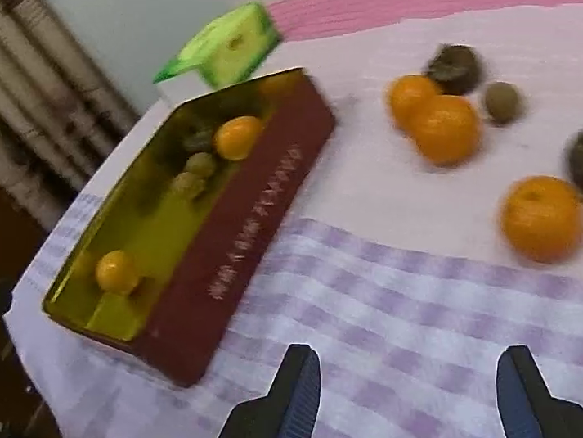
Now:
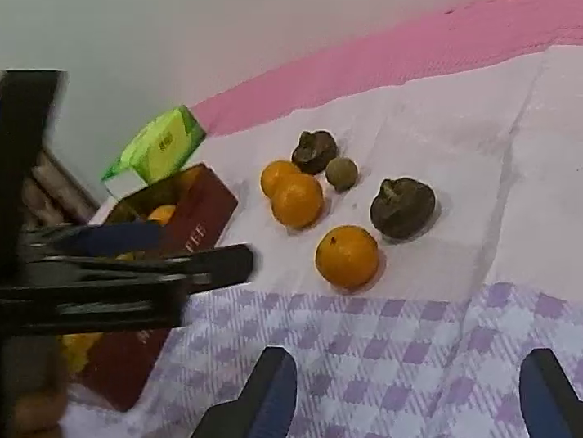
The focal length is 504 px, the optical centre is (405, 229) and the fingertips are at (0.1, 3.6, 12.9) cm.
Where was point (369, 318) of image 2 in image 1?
[575, 307]
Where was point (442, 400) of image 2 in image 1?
out of view
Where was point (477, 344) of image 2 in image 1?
out of view
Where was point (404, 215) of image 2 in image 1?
out of view
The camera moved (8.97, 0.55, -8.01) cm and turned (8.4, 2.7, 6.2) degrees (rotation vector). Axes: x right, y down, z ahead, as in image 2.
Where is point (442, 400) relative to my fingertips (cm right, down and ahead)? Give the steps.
In image 1: out of view, so can't triangulate
Depth ≈ 21.3 cm
Right of the camera ≈ 1.6 cm
Down from the camera ≈ 7.6 cm
Offset = (right, down, depth) - fingertips = (1.6, 7.6, 21.3) - (0.1, 3.6, 12.9) = (1.5, 4.0, 8.4) cm
Between the fingers? no
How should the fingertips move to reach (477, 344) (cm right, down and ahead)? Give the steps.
In image 1: out of view, so can't triangulate
Depth ≈ 22.0 cm
Right of the camera = (x - centre x) · depth / focal length = (477 - 405) · 22.0 / 504 = 3.1 cm
Down from the camera = (y - centre y) · depth / focal length = (344 - 229) · 22.0 / 504 = 5.0 cm
Offset = (right, down, depth) - fingertips = (3.1, 5.0, 22.0) - (0.1, 3.6, 12.9) = (3.0, 1.4, 9.1) cm
Between the fingers? no
